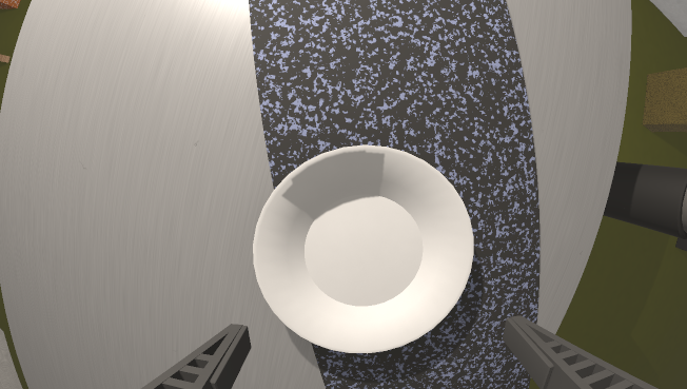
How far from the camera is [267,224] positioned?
208mm

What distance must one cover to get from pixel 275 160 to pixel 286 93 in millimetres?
49

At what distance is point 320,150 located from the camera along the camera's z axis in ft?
0.722

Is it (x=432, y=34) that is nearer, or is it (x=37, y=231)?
(x=432, y=34)

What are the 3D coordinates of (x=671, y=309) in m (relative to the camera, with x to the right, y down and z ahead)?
(2.176, 0.822, 1.185)

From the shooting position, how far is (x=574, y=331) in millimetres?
1149

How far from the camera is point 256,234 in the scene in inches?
8.17

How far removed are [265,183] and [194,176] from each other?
57 mm

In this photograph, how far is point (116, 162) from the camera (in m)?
0.221

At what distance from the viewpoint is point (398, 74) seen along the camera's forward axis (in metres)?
0.213

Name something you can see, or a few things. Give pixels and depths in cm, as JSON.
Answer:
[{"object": "plate", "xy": [362, 249], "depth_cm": 22.7}]

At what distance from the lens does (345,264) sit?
0.749ft

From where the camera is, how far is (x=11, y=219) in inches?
8.92

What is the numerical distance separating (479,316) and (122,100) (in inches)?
14.02

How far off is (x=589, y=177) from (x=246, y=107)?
0.302 metres

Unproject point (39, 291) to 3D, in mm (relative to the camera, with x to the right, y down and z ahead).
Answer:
(-362, 118, 239)
